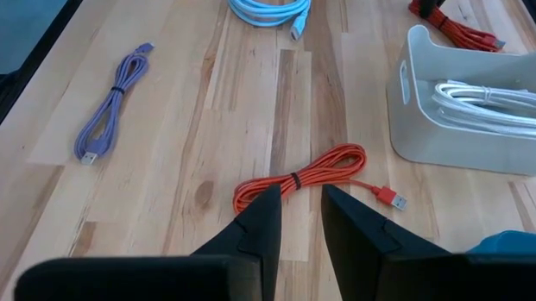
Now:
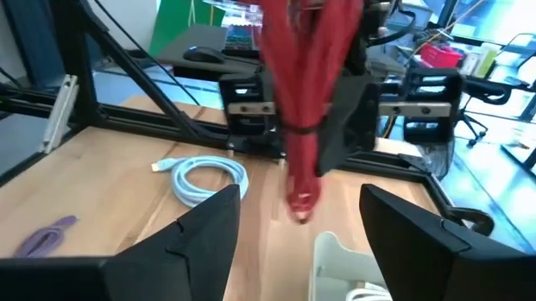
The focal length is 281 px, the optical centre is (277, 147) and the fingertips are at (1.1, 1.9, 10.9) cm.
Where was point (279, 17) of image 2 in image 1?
out of view
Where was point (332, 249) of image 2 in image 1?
[421, 46]
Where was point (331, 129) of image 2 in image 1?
out of view
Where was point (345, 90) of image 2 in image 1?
out of view
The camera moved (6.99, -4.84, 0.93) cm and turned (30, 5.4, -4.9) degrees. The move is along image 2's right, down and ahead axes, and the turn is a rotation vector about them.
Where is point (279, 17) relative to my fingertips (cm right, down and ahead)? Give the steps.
In image 1: out of view, so can't triangulate
Estimated depth ≈ 10.5 cm
Right of the camera = (x − centre x) × depth ÷ focal length = (279 − 277) × 10.5 ÷ 281 = 0.1 cm
Down from the camera = (y − centre y) × depth ÷ focal length = (17 − 147) × 10.5 ÷ 281 = -4.9 cm
From the fingertips = (right, down, depth) − fingertips = (0.1, -4.9, 10.5) − (1.1, 1.9, 10.9) = (-1.0, -6.8, -0.4) cm
Between the fingers? no
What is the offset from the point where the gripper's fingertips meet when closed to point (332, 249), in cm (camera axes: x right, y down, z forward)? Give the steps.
In image 1: (421, 46)
Lens distortion: small
With the camera's turn undone = (421, 46) rotated by (-30, -5.4, 4.9) degrees = (386, 209)
Disparity in x = 386 − 332 = 54 px
Pixels from centre = 386 − 277 = 109 px
Depth = (focal length × move right − pixels from centre × move ahead) ÷ disparity = (281 × 6.99 − 109 × 0.93) ÷ 54 = (1964.19 − 101.37) ÷ 54 = 1862.82 ÷ 54 = 34.5 cm
Right of the camera = (x − centre x) × depth ÷ focal length = (332 − 277) × 34.5 ÷ 281 = 6.8 cm
Down from the camera = (y − centre y) × depth ÷ focal length = (249 − 147) × 34.5 ÷ 281 = 12.5 cm
From the fingertips = (right, down, depth) − fingertips = (6.8, 12.5, 34.5) − (1.1, 1.9, 10.9) = (5.7, 10.6, 23.6) cm
Between the fingers? no
